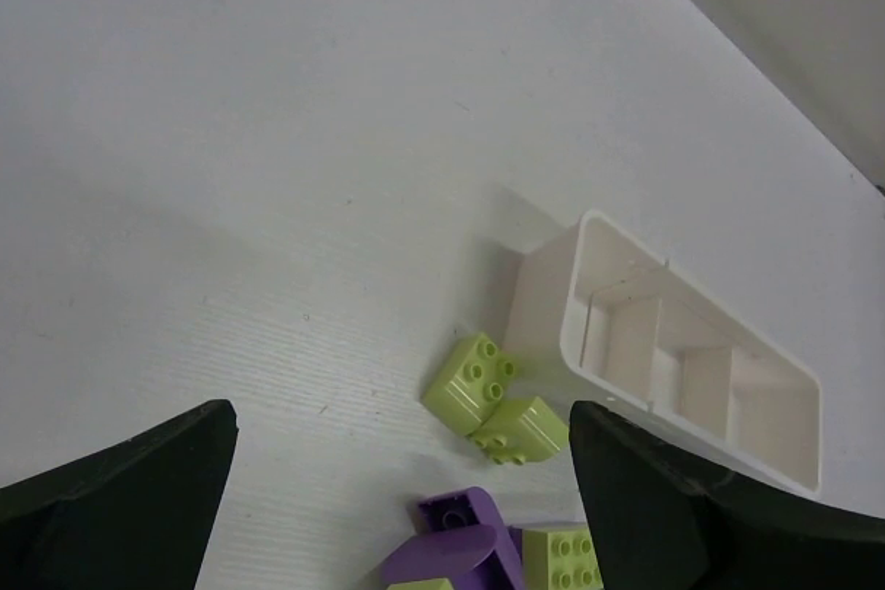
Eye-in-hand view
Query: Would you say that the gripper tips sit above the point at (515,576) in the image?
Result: Yes.
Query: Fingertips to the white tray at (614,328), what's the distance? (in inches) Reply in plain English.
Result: 11.1 inches, roughly.
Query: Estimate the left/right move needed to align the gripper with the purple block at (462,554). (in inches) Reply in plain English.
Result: 0.8 inches right to line up with the purple block at (462,554).
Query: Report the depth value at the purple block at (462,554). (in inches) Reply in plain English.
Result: 9.8 inches from the camera.
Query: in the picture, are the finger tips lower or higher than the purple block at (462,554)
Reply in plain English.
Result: In the picture, the finger tips appear higher than the purple block at (462,554).
